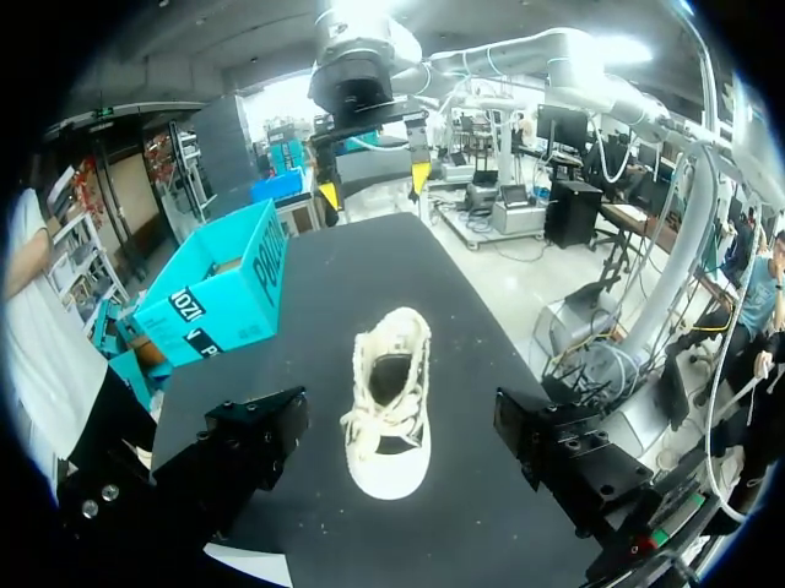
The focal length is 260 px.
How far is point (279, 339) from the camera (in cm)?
43.4
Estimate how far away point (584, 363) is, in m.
0.84
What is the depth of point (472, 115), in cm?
290.1
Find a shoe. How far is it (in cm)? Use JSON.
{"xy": [385, 425], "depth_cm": 23.7}
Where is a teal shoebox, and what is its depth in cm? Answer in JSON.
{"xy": [214, 299], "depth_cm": 34.5}
